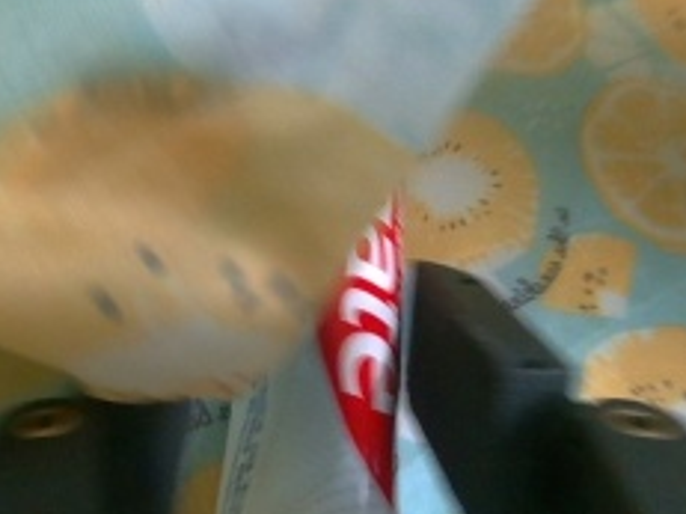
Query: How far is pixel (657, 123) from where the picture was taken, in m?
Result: 0.180 meters
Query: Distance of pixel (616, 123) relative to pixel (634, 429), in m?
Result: 0.123 meters
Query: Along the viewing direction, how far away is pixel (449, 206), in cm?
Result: 15.5 centimeters
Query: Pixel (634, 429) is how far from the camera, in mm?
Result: 72 millimeters
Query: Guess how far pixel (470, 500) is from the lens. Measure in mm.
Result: 76 millimeters
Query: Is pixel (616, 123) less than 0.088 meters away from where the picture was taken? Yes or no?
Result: no
